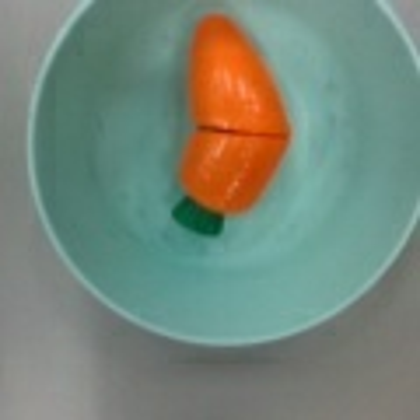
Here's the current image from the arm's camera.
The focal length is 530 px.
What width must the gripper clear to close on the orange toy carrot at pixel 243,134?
3.1 centimetres
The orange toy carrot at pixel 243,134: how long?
5.9 centimetres
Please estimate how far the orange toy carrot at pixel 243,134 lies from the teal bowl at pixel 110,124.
5.6 centimetres
